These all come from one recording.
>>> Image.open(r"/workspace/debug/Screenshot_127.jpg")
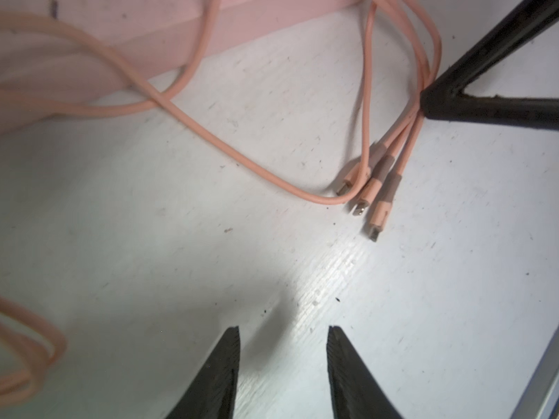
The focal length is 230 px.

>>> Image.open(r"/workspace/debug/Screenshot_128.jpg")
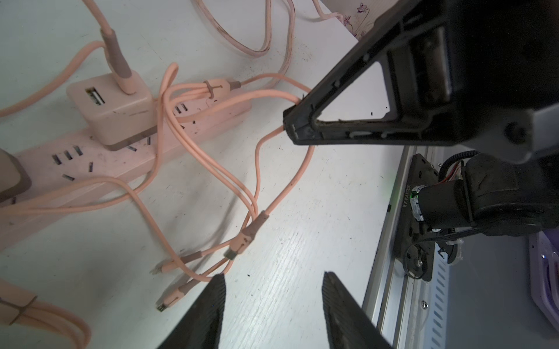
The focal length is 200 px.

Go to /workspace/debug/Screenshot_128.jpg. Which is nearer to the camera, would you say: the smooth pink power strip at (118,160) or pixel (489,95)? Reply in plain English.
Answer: Should be pixel (489,95).
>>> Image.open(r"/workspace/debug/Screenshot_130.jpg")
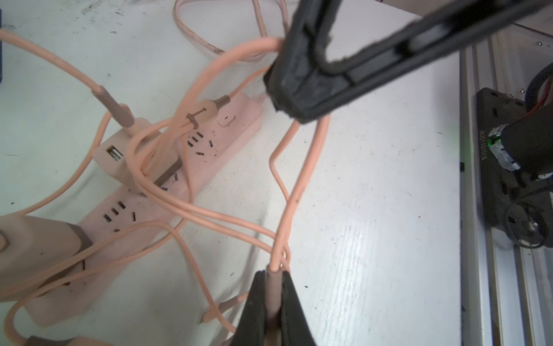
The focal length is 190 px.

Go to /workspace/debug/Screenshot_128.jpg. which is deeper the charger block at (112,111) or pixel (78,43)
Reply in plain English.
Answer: Pixel (78,43) is deeper.
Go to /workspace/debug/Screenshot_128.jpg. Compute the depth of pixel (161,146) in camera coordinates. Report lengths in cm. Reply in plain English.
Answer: Looks like 16.7 cm.
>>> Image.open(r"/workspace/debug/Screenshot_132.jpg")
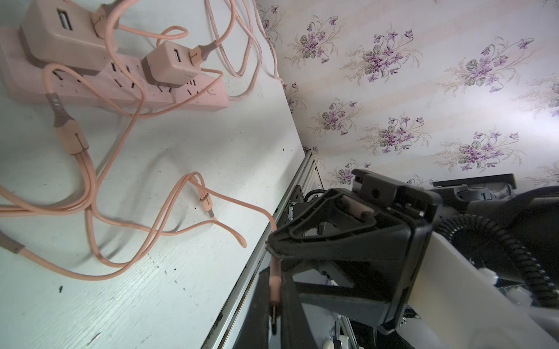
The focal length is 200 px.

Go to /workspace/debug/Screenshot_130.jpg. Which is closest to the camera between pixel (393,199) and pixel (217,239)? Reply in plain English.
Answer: That's pixel (217,239).
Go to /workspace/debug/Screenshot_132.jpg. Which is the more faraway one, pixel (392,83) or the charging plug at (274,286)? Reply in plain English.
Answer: Pixel (392,83) is farther.
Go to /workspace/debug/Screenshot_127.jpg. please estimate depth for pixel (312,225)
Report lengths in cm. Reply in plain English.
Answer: The depth is 12.2 cm.
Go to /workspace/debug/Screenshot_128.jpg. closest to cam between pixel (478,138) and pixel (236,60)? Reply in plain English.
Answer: pixel (478,138)
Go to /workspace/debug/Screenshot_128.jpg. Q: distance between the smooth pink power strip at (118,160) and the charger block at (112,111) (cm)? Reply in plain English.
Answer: Somewhere around 4.7 cm.
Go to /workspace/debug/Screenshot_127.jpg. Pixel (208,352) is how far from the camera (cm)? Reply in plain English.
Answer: 10.9 cm, roughly.
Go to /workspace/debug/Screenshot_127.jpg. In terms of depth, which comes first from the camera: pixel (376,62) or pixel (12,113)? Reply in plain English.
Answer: Pixel (12,113) is the nearer one.
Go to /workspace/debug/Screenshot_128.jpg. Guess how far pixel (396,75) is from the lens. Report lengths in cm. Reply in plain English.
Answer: Depth: 10.1 cm.
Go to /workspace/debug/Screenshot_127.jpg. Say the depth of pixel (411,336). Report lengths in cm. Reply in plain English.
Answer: 13.3 cm, roughly.
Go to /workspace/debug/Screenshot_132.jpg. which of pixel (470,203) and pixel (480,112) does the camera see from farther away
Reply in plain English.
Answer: Pixel (480,112) lies farther out.
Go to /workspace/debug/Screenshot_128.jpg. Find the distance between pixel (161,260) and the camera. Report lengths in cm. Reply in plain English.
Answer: I'd say 16.8 cm.
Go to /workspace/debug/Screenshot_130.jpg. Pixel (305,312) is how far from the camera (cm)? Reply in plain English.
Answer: Its depth is about 16.5 cm.
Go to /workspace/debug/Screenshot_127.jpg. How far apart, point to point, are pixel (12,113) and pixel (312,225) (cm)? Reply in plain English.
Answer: The distance is about 12.6 cm.
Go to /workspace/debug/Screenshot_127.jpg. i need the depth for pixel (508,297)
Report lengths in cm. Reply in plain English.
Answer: Pixel (508,297) sits about 15.1 cm away.
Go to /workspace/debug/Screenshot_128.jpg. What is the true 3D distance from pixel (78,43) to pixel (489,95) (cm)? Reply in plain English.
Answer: They're about 31.4 cm apart.
